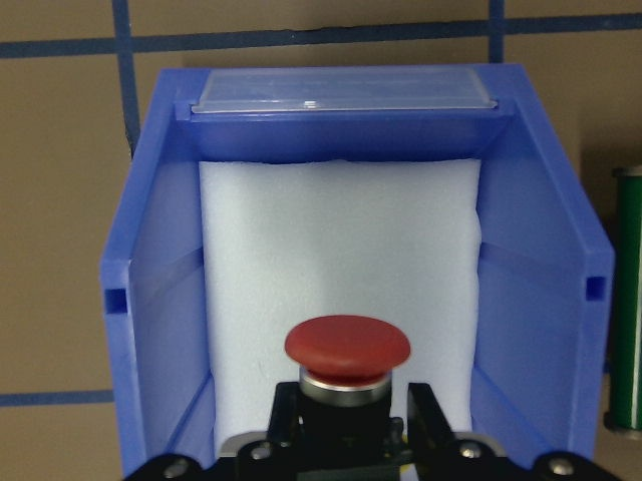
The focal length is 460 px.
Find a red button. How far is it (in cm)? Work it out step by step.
Location: (342, 350)
Edges: (286, 350), (409, 350)
Apparent span = 409 - 286 = 123 px
Real span ≈ 4.2 cm
Depth = focal length × real span / apparent span = 460 × 4.2 / 123 = 15.7 cm
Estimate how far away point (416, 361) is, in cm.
29.6
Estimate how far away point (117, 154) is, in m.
0.315
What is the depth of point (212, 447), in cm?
30.3
